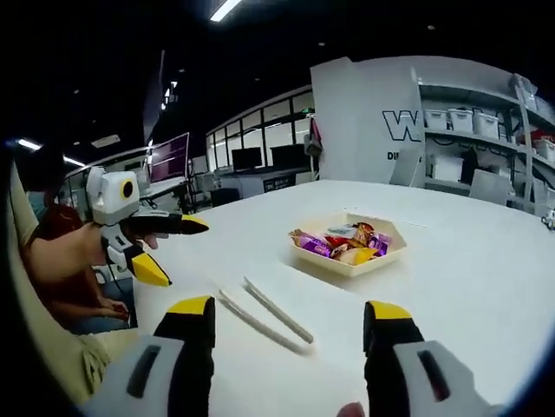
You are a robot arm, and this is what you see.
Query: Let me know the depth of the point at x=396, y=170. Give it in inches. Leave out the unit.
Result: 58.1
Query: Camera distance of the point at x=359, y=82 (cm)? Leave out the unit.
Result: 207.4
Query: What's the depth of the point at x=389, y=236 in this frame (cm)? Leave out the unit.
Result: 31.3
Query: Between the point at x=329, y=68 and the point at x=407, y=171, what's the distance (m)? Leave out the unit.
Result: 2.312
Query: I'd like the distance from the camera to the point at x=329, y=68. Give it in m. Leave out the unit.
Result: 2.196
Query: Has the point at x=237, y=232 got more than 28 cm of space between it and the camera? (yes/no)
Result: Yes
